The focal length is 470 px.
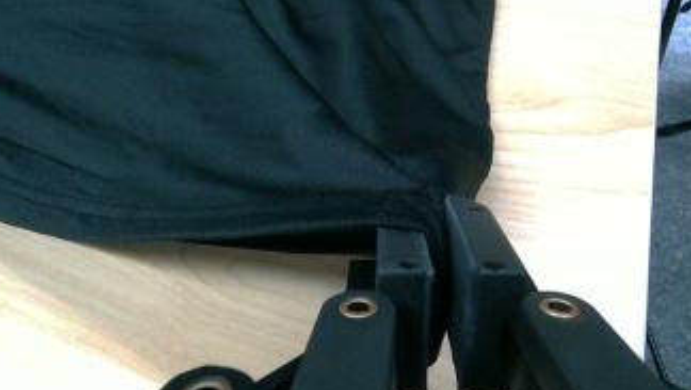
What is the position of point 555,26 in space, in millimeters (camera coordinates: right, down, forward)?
(112, -89, 240)

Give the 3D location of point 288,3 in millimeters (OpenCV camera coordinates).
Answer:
(-30, -104, 258)

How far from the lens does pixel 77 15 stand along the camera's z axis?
27.2 cm

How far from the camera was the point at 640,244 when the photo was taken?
164 mm

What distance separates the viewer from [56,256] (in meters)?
0.189

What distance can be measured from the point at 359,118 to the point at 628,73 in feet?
0.441

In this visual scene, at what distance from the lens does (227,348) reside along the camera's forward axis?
16.0 cm

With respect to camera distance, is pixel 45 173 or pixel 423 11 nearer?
pixel 45 173

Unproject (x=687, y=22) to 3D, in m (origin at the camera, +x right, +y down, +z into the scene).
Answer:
(0.947, -0.479, 1.220)

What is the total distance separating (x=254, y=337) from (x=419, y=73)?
13.8cm

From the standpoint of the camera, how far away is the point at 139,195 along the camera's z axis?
0.195 metres

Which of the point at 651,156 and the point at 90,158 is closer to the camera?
the point at 651,156

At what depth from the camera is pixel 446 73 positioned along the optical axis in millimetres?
220

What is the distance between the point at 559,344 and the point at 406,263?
0.030 metres

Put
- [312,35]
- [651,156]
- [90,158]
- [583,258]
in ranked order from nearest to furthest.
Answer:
[583,258], [651,156], [90,158], [312,35]

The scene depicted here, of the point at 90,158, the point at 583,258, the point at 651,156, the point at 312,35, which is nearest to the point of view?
the point at 583,258

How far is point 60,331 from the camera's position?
0.563 ft

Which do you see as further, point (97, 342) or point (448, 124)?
point (448, 124)

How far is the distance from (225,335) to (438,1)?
19.8 cm

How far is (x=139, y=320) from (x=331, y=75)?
12.9cm

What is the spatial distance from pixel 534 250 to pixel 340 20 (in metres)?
0.151

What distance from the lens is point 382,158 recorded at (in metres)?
0.178

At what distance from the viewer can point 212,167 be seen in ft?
0.645
